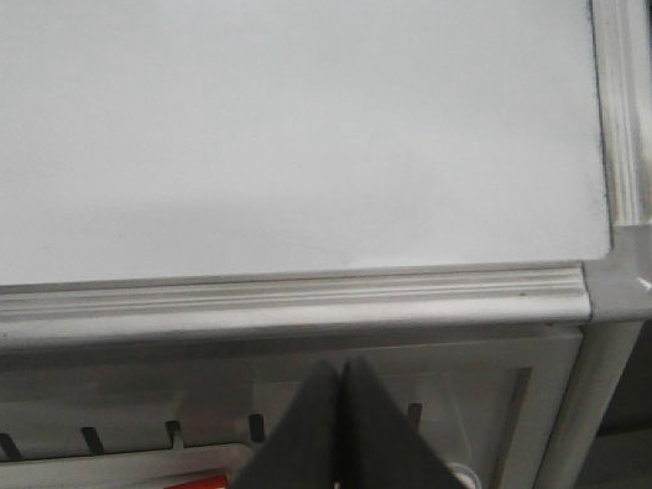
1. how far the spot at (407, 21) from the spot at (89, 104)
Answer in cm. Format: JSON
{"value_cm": 10.5}
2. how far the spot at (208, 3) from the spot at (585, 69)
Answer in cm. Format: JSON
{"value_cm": 12.5}
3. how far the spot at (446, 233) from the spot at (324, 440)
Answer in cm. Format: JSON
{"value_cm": 11.8}
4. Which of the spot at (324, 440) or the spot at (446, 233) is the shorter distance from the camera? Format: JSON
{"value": "spot at (324, 440)"}
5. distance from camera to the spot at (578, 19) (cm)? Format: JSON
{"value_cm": 19.8}
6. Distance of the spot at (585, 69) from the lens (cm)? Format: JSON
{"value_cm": 19.7}
